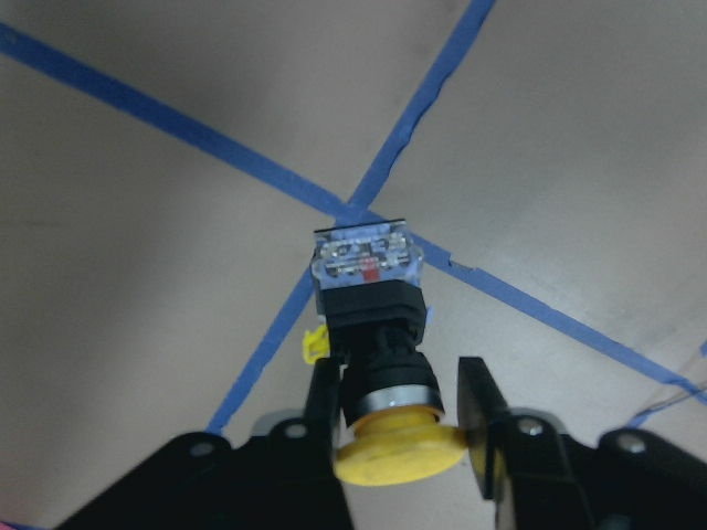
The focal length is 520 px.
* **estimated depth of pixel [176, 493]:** 93 millimetres
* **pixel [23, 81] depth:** 177 millimetres
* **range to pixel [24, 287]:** 216 millimetres
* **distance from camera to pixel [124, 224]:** 211 millimetres
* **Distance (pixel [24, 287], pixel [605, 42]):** 262 millimetres
